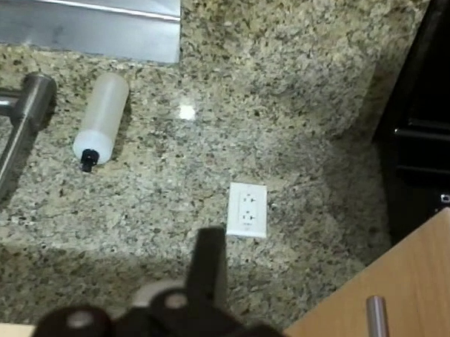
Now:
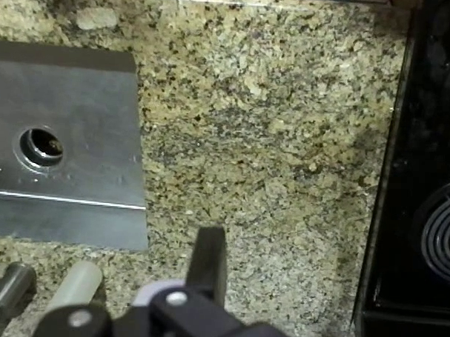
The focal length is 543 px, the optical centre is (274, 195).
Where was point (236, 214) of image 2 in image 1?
[278, 27]
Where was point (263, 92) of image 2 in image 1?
out of view
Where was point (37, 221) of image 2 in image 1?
[49, 28]
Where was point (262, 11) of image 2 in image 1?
out of view
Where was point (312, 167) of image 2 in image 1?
out of view
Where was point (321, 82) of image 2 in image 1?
out of view
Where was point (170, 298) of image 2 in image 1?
on the gripper
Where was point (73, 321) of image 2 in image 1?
on the gripper
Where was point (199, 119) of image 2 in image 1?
out of view
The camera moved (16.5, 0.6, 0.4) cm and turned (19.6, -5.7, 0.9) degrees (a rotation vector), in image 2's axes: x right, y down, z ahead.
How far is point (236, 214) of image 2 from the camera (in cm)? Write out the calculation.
Match in image 1: (278, 27)
Lens distortion: small
Corrected for the turn = (278, 27) rotated by (-19.6, 5.7, -0.9) degrees = (330, 217)
Shift in x = 330 − 236 = 94 px
Pixels from centre = 330 − 274 = 56 px
Depth = (focal length × move right − pixels from centre × move ahead) ÷ shift = (543 × 16.5 − 56 × 0.4) ÷ 94 = (8959.5 − 22.4) ÷ 94 = 8937.1 ÷ 94 = 95.1 cm
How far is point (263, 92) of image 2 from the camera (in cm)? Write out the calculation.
Match in image 1: out of view, so can't triangulate
Estimated depth ≈ 81.6 cm
